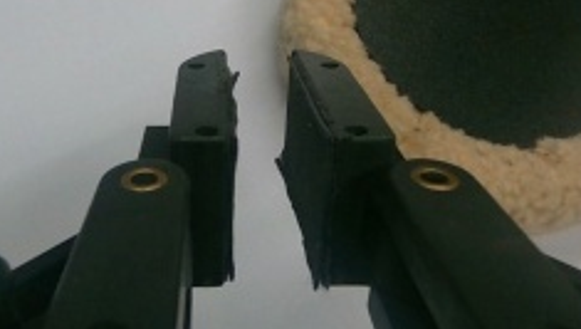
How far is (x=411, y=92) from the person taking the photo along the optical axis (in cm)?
16.6

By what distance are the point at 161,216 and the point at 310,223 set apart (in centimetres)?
3.2

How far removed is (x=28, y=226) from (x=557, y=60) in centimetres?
17.1

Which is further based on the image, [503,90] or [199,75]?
[503,90]

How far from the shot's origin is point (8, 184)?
0.15 metres

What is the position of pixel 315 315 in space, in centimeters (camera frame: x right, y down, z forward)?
(0.6, 4.2, 15.5)

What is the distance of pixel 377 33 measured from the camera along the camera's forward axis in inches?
6.79

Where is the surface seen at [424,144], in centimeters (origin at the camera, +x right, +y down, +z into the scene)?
(3.7, -0.6, 15.7)

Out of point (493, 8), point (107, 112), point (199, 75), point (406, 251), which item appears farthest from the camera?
point (493, 8)

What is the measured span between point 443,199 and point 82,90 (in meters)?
0.13

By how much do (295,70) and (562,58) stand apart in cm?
11.6

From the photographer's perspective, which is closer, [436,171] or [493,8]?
[436,171]

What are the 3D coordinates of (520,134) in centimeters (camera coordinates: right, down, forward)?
(6.7, -0.9, 16.8)

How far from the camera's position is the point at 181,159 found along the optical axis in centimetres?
8.3

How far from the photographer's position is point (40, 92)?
160 millimetres

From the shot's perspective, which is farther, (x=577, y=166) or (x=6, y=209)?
(x=577, y=166)

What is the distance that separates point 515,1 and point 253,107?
0.10 meters

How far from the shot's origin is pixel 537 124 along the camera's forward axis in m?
0.17

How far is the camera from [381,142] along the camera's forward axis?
8.5 centimetres

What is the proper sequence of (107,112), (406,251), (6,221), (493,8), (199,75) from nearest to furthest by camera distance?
(406,251)
(199,75)
(6,221)
(107,112)
(493,8)

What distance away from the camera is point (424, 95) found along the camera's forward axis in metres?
0.17

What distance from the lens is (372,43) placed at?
6.71 inches

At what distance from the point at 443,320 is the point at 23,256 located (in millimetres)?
118
